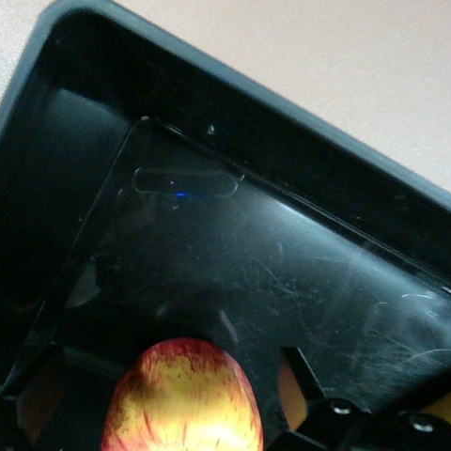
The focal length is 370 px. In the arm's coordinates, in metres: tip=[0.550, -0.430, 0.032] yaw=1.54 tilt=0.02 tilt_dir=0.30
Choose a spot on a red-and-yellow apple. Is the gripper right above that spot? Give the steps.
Red-and-yellow apple: at (182, 399)
Where the gripper would land: (171, 367)
Offset right in the image ≈ 0.006 m
Offset up in the image ≈ 0.004 m
Image right, in the arm's axes = (cos(yaw), sin(yaw)) = (cos(1.54), sin(1.54)) = (0.031, 1.000)
Image up, in the arm's axes = (-sin(yaw), cos(yaw)) = (-1.000, 0.031)
Move = offset right × image right + offset up × image up = 0.006 × (0.031, 1.000) + 0.004 × (-1.000, 0.031) = (-0.004, 0.006) m
Goal = tip + move = (0.550, -0.430) + (-0.004, 0.006) = (0.546, -0.424) m
Length of the move = √((-0.004)² + 0.006²) = 0.007 m
Lined up (within 0.02 m)? 0.007 < 0.02, so yes
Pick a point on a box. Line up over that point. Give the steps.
Box: at (4, 197)
Where the gripper would land: (171, 367)
Offset right in the image ≈ -0.040 m
Offset up in the image ≈ 0.079 m
Image right, in the arm's axes = (cos(yaw), sin(yaw)) = (cos(1.54), sin(1.54)) = (0.031, 1.000)
Image up, in the arm's axes = (-sin(yaw), cos(yaw)) = (-1.000, 0.031)
Move = offset right × image right + offset up × image up = -0.040 × (0.031, 1.000) + 0.079 × (-1.000, 0.031) = (-0.080, -0.038) m
Goal = tip + move = (0.550, -0.430) + (-0.080, -0.038) = (0.470, -0.468) m
Length of the move = √((-0.080)² + (-0.038)²) = 0.089 m
Lined up before the move (within 0.02 m)? 0.089 ≥ 0.02, so no
